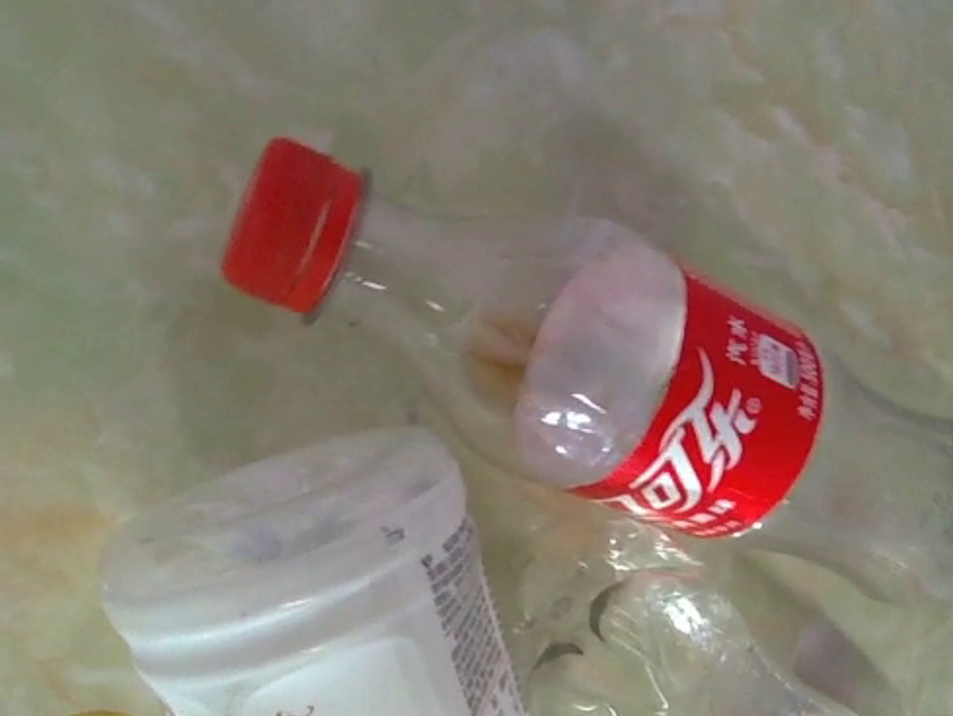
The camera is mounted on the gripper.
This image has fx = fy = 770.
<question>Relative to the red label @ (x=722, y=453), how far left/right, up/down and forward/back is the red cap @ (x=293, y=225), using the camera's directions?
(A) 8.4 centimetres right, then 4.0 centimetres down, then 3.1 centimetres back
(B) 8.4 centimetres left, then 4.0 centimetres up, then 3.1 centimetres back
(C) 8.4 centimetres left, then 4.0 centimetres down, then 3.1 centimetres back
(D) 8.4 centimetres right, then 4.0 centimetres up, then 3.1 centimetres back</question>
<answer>B</answer>
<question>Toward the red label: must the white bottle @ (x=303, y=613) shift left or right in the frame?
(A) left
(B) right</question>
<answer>B</answer>
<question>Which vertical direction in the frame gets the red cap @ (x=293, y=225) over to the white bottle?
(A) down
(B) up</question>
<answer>A</answer>
